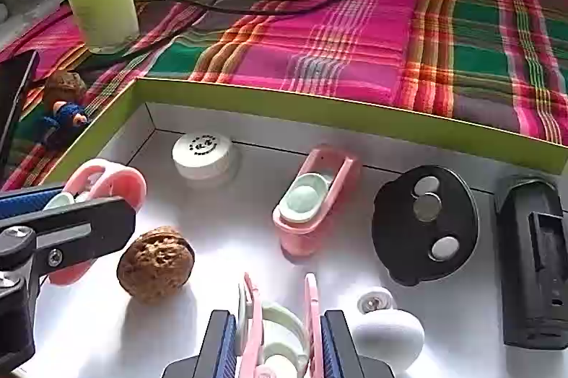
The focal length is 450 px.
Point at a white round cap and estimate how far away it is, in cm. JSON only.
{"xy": [205, 157], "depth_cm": 18.7}
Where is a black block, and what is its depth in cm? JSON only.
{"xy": [539, 264], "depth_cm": 12.9}
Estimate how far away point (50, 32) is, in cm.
38.1
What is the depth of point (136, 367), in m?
0.151
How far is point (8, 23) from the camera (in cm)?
43.8
